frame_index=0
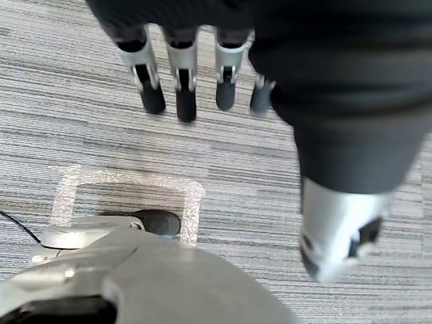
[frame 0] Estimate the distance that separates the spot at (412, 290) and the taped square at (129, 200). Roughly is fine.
About 32 inches.
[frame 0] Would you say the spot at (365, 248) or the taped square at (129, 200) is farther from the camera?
The taped square at (129, 200).
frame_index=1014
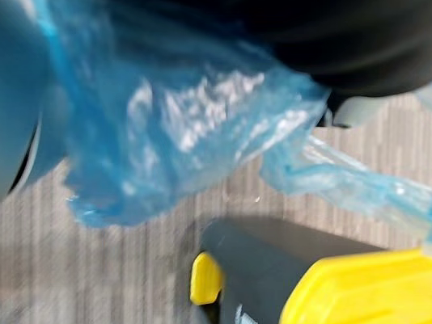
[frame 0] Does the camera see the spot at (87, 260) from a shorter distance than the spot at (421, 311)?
Yes.
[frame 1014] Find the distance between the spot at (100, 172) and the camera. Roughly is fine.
About 3 inches.
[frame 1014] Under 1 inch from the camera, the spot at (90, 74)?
No.
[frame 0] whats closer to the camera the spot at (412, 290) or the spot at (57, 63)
The spot at (57, 63).
